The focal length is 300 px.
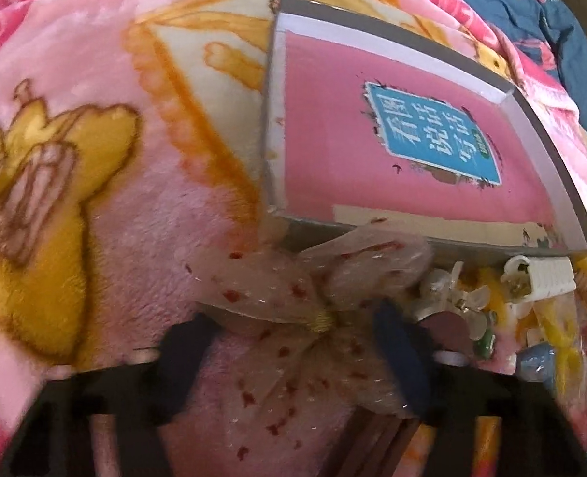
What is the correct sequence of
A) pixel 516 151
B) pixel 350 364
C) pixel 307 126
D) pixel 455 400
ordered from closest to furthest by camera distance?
pixel 455 400, pixel 350 364, pixel 307 126, pixel 516 151

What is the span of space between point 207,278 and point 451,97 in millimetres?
289

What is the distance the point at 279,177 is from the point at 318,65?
12.5cm

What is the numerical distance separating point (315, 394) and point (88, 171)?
0.158m

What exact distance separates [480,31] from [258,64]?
446mm

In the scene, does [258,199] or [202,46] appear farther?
[202,46]

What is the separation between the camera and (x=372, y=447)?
0.327 feet

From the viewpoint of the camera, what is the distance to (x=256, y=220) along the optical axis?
0.147 meters

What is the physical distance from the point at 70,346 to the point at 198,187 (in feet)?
0.328

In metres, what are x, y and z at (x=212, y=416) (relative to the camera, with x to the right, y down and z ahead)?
(-0.032, 0.071, 0.100)

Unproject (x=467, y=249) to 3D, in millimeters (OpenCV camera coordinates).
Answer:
(83, 6, 124)

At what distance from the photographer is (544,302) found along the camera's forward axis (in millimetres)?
170

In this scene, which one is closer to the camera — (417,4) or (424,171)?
(424,171)

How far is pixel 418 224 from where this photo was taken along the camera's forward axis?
0.531 ft

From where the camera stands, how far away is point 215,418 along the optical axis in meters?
0.100

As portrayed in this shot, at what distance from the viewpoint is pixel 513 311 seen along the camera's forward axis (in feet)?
0.513

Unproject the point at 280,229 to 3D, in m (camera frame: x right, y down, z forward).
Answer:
(-0.005, -0.003, 0.110)

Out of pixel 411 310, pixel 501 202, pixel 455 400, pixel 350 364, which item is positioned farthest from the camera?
pixel 501 202

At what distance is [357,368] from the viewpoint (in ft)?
0.324

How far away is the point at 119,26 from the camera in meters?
0.185

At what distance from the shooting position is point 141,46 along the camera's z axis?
0.583 feet

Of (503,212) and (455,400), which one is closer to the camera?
(455,400)

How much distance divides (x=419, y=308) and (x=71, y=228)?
0.556 ft
